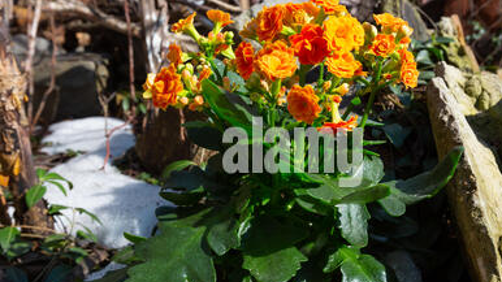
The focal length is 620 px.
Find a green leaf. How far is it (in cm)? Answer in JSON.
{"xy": [161, 278], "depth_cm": 41.3}
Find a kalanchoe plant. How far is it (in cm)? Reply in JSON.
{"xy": [273, 202], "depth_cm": 45.4}
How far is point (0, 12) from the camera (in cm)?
56.0
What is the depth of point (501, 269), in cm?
43.7
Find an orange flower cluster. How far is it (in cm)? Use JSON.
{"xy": [290, 60], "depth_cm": 39.6}
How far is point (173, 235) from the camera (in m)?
0.438
